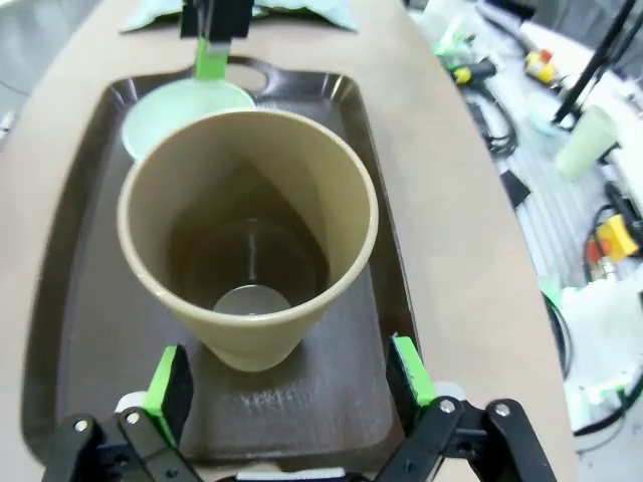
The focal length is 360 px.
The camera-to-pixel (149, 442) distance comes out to 7.8 centimetres.
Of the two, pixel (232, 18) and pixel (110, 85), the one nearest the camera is pixel (232, 18).
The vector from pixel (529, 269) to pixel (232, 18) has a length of 34.3 centimetres.
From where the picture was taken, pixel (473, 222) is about 34.1 centimetres away.
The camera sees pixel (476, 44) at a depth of 76.5 centimetres.
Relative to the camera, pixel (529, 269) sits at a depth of 32.4 centimetres.
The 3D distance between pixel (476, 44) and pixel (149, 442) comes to 100.3 centimetres.
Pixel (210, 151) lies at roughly 14.7 centimetres from the camera.
